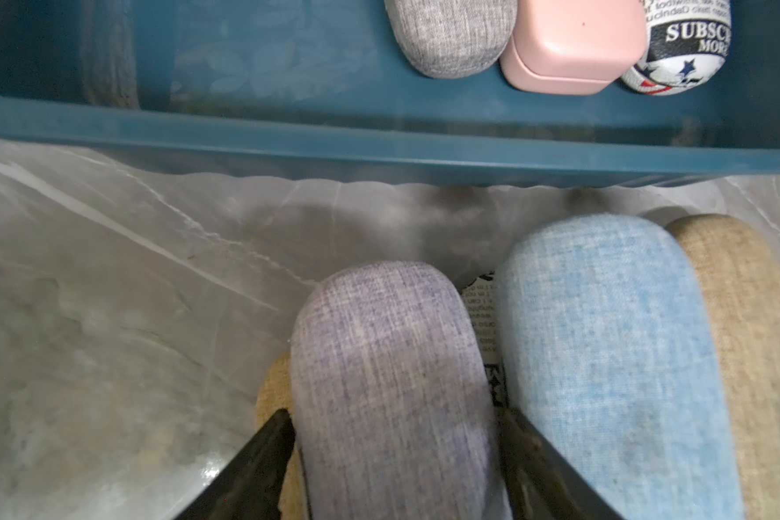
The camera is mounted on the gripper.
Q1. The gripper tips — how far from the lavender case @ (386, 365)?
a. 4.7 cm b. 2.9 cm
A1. b. 2.9 cm

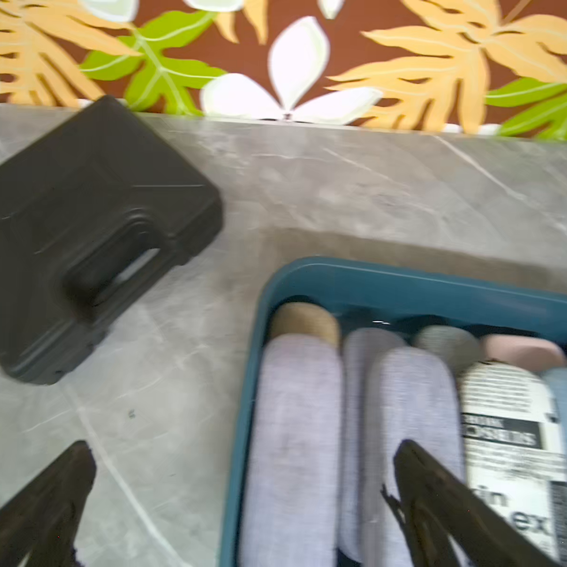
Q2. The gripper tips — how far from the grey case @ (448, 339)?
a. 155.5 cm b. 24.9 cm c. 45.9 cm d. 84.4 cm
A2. b. 24.9 cm

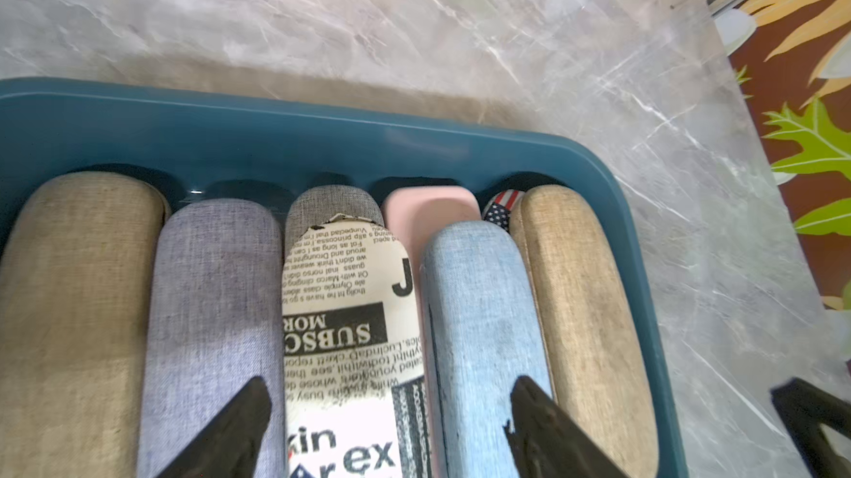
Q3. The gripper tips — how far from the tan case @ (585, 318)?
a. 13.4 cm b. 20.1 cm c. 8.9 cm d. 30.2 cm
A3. a. 13.4 cm

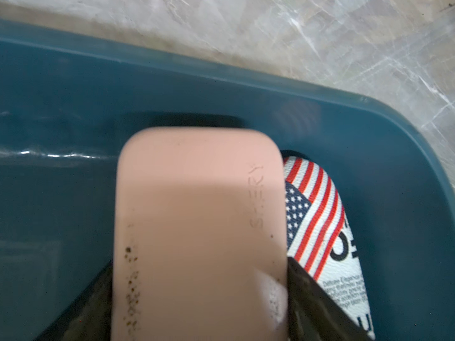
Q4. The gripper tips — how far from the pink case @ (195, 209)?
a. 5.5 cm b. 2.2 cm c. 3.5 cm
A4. c. 3.5 cm

